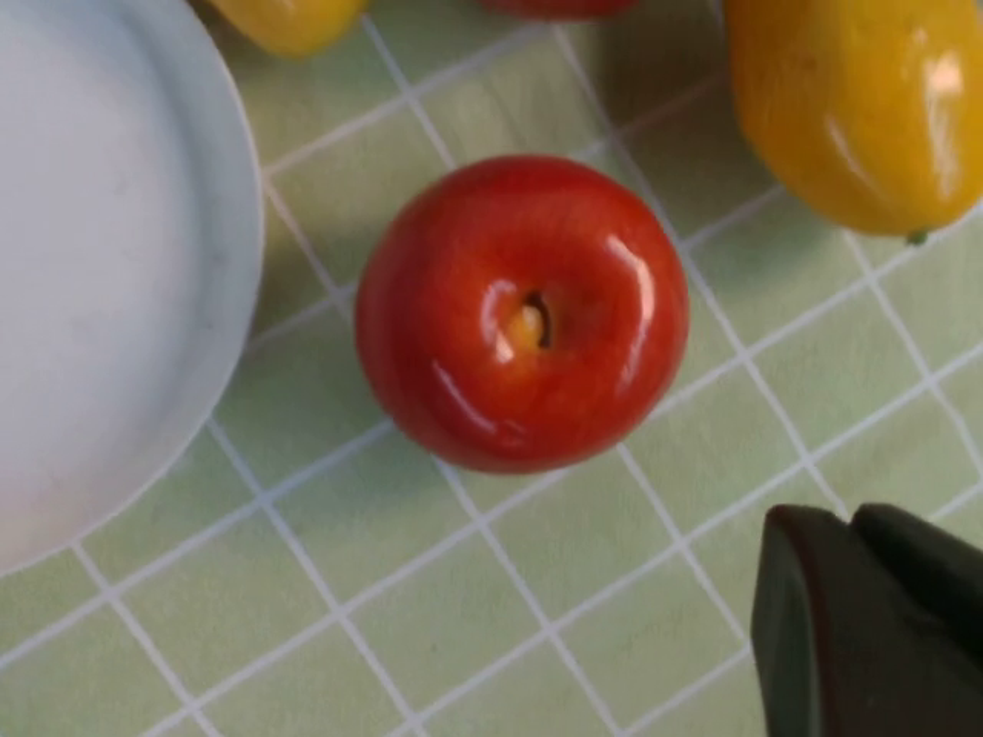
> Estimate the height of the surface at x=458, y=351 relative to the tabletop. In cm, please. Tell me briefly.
It's 6.9 cm up.
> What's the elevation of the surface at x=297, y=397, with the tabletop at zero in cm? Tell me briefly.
Its height is 0.0 cm.
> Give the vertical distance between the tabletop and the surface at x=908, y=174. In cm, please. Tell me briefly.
It's 4.8 cm up.
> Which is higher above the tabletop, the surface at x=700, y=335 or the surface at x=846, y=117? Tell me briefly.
It's the surface at x=846, y=117.
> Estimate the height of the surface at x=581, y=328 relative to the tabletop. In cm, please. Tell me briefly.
Its height is 6.9 cm.
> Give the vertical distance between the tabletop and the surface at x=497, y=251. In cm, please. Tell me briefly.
It's 6.8 cm up.
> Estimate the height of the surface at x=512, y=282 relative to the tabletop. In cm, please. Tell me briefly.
Its height is 6.8 cm.
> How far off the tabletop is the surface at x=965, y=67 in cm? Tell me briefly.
It's 5.1 cm up.
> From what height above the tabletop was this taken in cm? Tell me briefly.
The camera is at 26.9 cm.
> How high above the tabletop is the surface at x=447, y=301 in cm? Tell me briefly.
It's 6.8 cm up.
